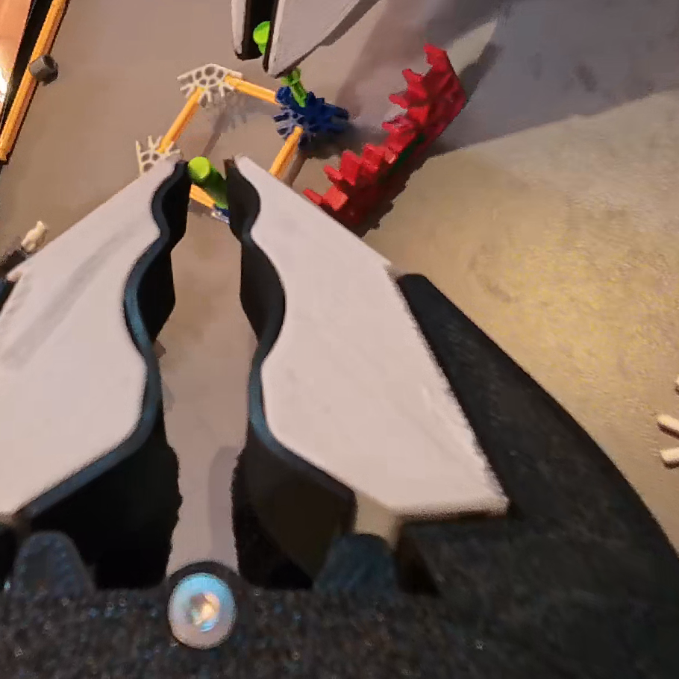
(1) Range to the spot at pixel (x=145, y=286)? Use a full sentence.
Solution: The distance from the camera to the spot at pixel (x=145, y=286) is 3.6 inches.
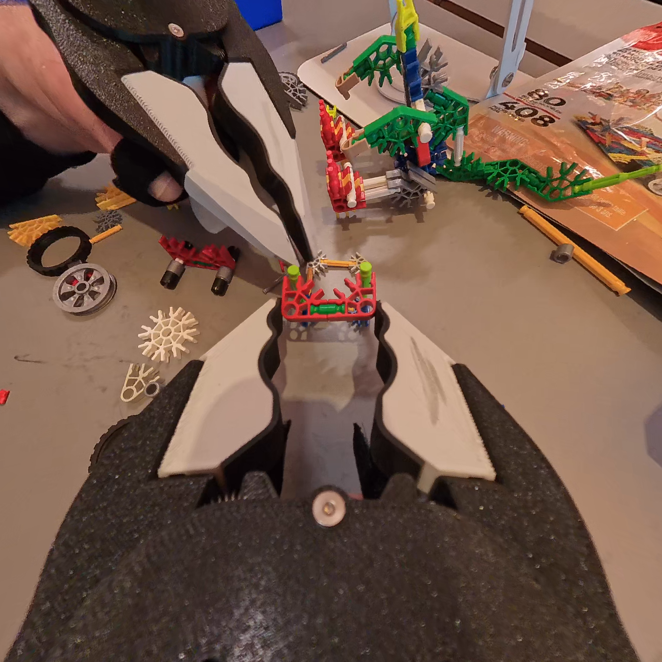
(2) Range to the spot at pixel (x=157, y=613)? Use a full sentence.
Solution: The distance from the camera to the spot at pixel (x=157, y=613) is 1.6 inches.
